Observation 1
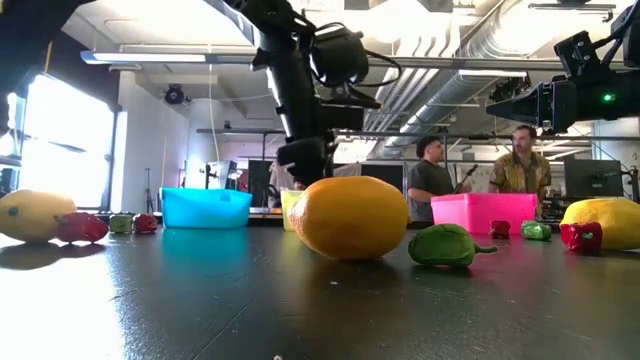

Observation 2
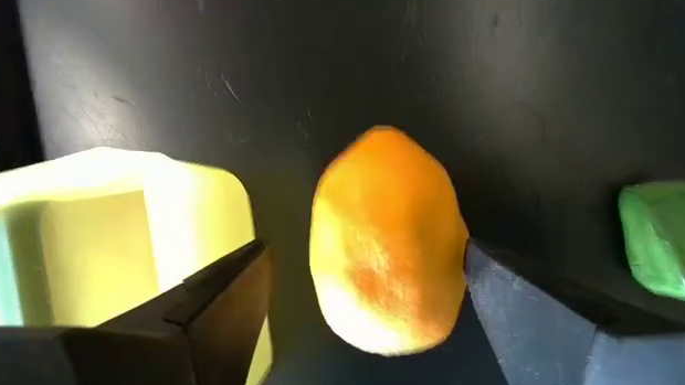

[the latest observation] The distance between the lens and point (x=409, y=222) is 10.8 centimetres.
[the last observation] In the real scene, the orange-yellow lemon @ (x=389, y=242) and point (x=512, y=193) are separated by 6.3 centimetres, point to point.
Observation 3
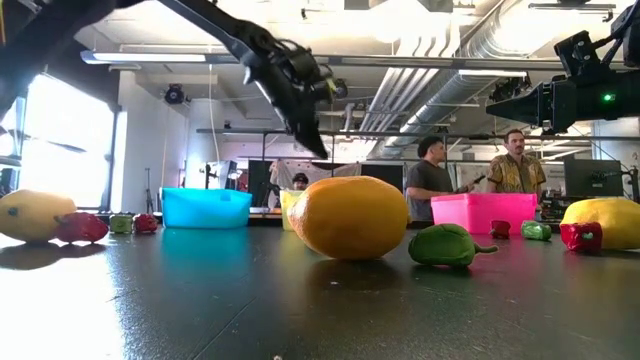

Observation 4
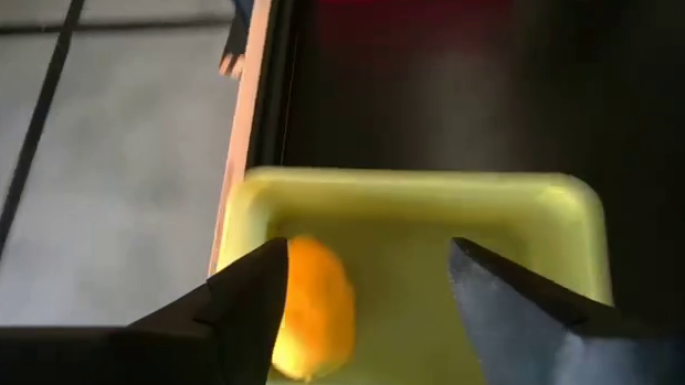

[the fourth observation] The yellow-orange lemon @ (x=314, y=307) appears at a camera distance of 18.7 centimetres.
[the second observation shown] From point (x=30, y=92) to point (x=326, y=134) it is 21.4 centimetres.
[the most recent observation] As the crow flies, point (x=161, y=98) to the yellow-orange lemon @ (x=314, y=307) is 128.9 centimetres.
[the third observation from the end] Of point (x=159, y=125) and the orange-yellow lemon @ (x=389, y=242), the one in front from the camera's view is the orange-yellow lemon @ (x=389, y=242).
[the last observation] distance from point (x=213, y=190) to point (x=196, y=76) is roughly 43.9 centimetres
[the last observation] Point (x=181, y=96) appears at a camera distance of 123.6 centimetres.
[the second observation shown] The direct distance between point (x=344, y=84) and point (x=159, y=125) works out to 10.7 centimetres.
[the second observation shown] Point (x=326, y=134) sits 16.4 centimetres from the camera.
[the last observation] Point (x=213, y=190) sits 111.5 centimetres from the camera.
